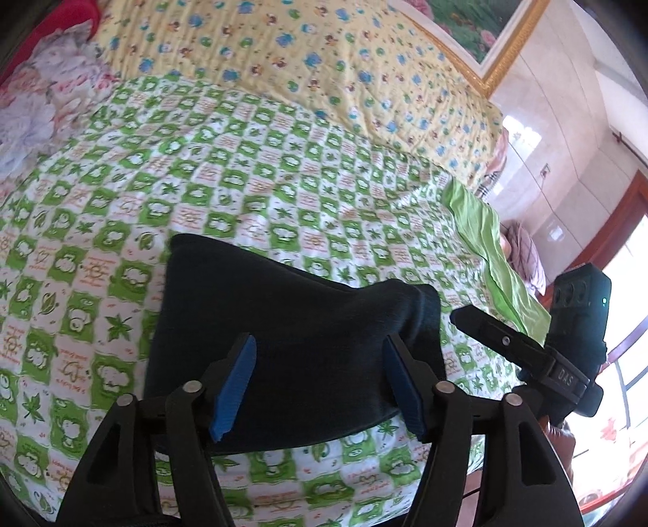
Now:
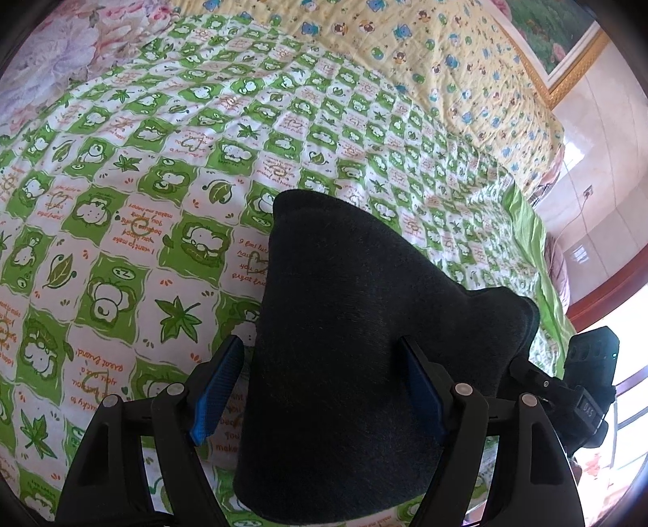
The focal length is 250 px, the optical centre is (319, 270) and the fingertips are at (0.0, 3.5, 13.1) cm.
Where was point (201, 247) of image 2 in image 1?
[133, 281]
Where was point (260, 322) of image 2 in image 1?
[156, 332]
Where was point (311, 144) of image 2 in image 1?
[222, 188]
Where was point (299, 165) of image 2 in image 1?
[208, 209]
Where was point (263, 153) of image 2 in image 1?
[179, 205]
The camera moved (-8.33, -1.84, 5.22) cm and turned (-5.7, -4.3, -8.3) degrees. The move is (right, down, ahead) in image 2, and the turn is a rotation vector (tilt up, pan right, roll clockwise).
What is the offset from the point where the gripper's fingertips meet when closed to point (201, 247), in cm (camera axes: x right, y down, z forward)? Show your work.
In image 1: (133, 281)
Lens distortion: too large to triangulate
Depth by eye ~ 14.4 cm
Right of the camera ~ -7.4 cm
Down from the camera ~ -1.4 cm
Offset = (right, down, depth) - fingertips = (-7.4, -1.4, 14.4) - (0.0, 3.5, 13.1) = (-7.4, -4.9, 1.3) cm
Between the fingers? no
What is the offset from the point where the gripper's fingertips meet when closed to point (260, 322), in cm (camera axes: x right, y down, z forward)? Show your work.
In image 1: (156, 332)
Lens distortion: too large to triangulate
Depth by eye ~ 11.4 cm
Right of the camera ~ -2.8 cm
Down from the camera ~ 2.5 cm
Offset = (right, down, depth) - fingertips = (-2.8, 2.5, 11.4) - (0.0, 3.5, 13.1) = (-2.8, -1.0, -1.7) cm
Between the fingers? maybe
